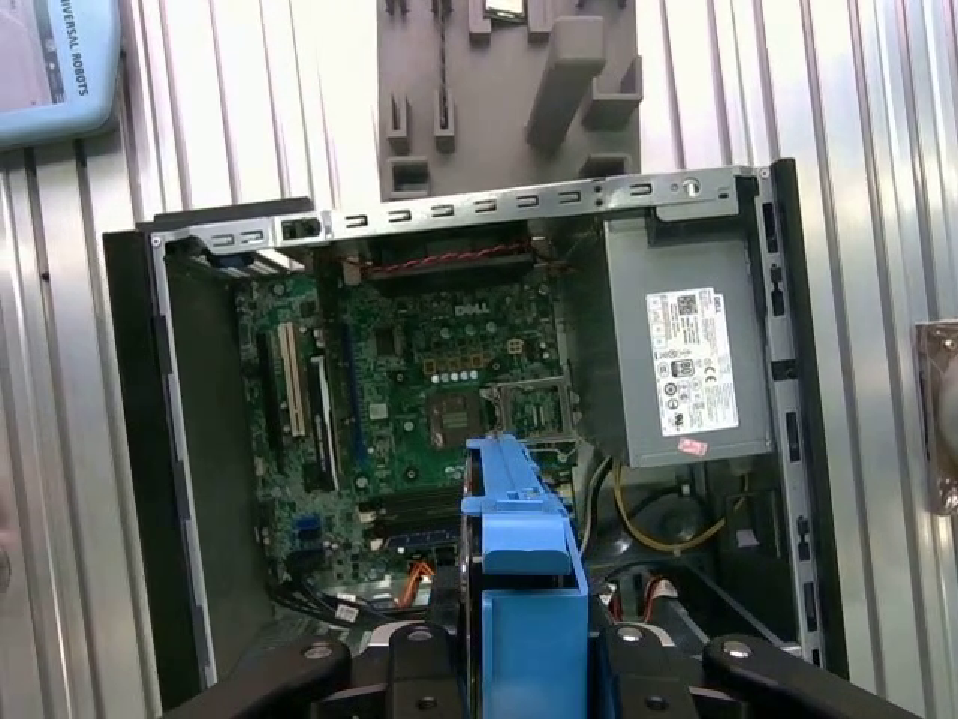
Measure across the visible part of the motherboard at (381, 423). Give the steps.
Physical size ≈ 24.4 cm
Endpoints: (254, 436), (571, 406)
Apparent size = sqrt((571 - 254)^2 + (436 - 406)^2) = 318 px
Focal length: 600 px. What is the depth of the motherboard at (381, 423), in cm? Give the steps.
Distance from the camera = focal length * physical size / apparent size = 600 * 24.4 / 318 = 46.0 cm
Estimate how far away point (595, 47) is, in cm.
33.3
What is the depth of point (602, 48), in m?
0.333
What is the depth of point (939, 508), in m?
0.486
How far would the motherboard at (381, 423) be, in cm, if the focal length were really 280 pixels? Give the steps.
Distance from the camera = focal length * physical size / apparent size = 280 * 24.4 / 318 = 21.5 cm
